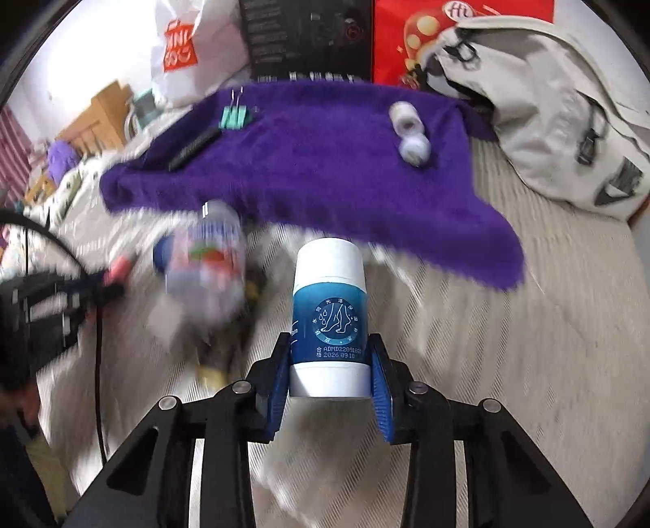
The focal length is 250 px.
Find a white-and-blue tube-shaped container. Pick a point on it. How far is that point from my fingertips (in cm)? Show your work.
Where the fingertips would meet: pixel (332, 345), depth ≈ 12.9 cm
White-and-blue tube-shaped container: pixel (330, 362), depth ≈ 9.0 cm
Ahead = object depth - fingertip depth = 9.0 - 12.9 = -3.9 cm
Right of the fingertips ≈ -0.1 cm
Down from the fingertips ≈ -0.4 cm
Total distance = √(ahead² + right² + down²) = √((-3.9)² + (-0.1)² + (-0.4)²) = 3.9 cm
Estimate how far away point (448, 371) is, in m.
0.117
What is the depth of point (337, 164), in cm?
19.4
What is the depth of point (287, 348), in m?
0.100
